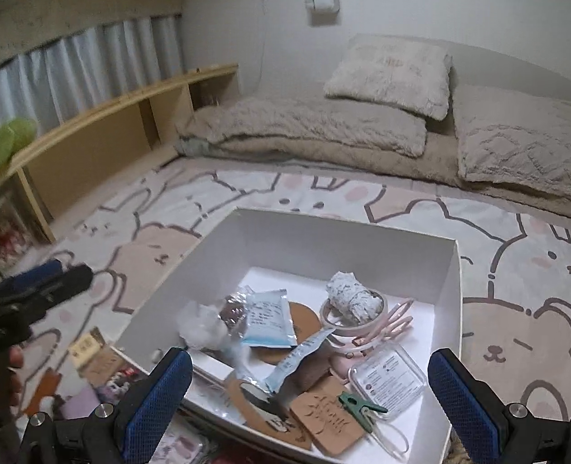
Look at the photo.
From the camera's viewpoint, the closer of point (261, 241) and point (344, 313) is point (344, 313).
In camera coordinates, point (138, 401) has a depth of 0.067 m.
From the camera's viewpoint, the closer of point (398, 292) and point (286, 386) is point (286, 386).
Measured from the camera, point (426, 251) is 0.309 m away.
